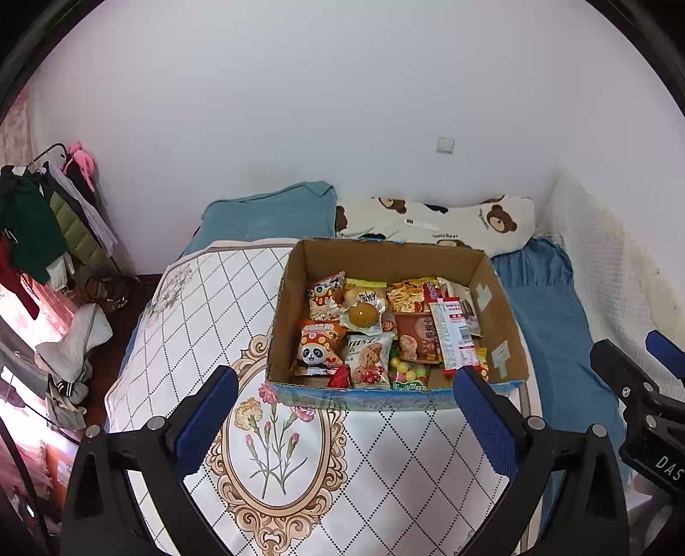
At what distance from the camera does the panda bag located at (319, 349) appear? 34.9 cm
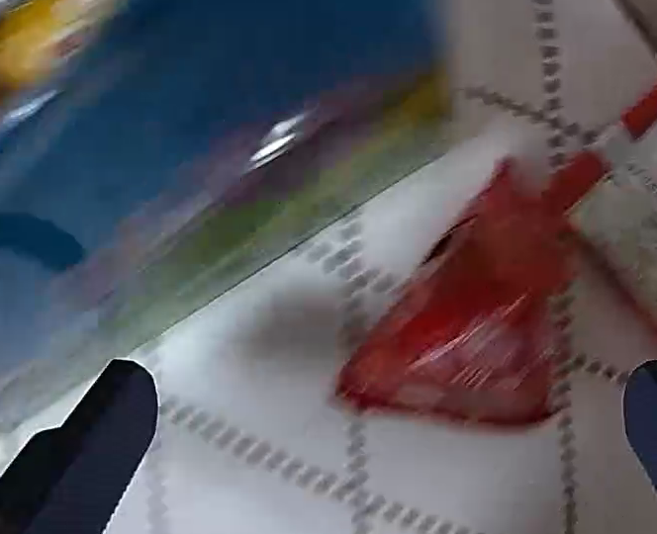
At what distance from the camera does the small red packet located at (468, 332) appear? 14.5 cm
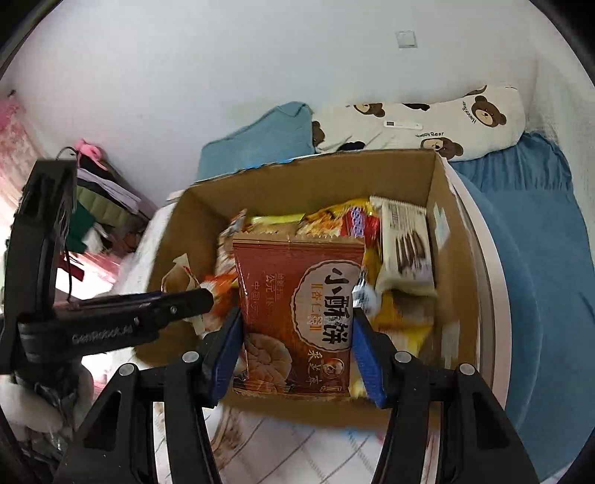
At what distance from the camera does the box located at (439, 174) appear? 18.4 cm
